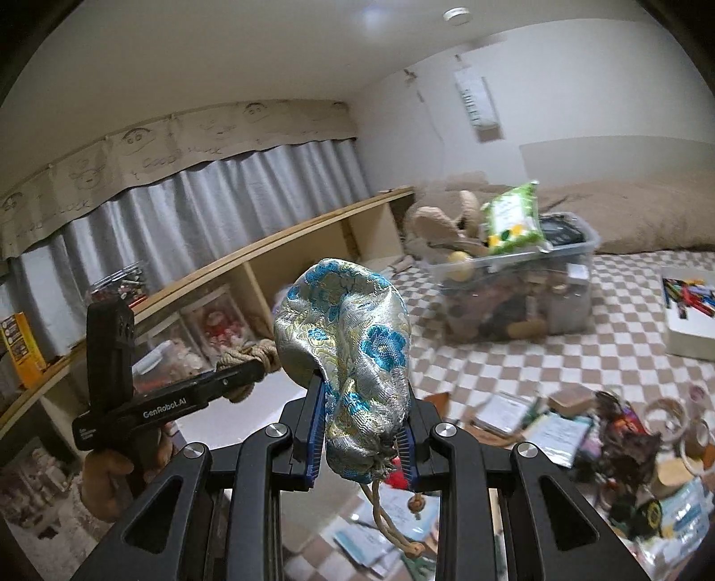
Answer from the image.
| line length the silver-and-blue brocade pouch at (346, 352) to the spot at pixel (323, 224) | 0.836 m |
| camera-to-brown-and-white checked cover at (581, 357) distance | 0.379 m |
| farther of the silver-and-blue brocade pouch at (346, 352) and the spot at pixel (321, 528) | the spot at pixel (321, 528) |
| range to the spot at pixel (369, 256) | 1.334 m |
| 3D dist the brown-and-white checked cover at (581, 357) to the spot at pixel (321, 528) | 0.504 m |
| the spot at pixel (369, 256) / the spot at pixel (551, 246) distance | 1.008 m |
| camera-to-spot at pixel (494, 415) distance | 0.351 m |
